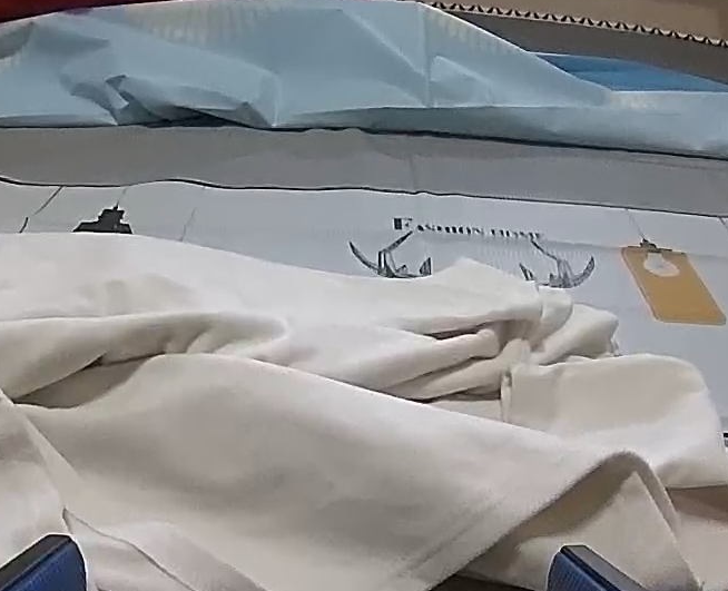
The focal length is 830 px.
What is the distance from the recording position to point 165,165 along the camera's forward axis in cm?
79.1

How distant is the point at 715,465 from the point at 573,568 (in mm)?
291

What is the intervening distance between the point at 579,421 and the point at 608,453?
93mm

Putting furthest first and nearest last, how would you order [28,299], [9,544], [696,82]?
1. [696,82]
2. [28,299]
3. [9,544]

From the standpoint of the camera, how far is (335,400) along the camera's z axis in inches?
15.46

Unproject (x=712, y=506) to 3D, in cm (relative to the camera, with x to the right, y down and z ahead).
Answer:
(17.6, 10.2, 38.3)

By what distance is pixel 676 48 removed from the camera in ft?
4.433

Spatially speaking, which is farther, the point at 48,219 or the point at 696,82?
the point at 696,82

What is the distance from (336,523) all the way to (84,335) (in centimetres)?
17.0

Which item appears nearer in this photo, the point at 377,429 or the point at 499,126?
the point at 377,429

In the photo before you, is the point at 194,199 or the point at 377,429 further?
the point at 194,199

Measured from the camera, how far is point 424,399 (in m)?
0.462

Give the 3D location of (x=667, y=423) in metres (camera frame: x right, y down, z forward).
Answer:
(0.163, 0.066, 0.423)

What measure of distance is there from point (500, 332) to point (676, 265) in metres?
0.257

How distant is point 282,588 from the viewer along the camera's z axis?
0.348 m

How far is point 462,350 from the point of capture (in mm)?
470

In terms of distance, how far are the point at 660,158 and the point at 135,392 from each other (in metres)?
0.675

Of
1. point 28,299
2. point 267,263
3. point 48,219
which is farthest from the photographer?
point 48,219

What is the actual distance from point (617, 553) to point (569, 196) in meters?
0.478

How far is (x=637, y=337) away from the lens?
56.4 centimetres

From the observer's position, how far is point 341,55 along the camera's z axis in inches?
35.24

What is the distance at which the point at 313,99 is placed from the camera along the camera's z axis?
2.909ft

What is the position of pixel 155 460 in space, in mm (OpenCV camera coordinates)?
(-102, 80, 397)
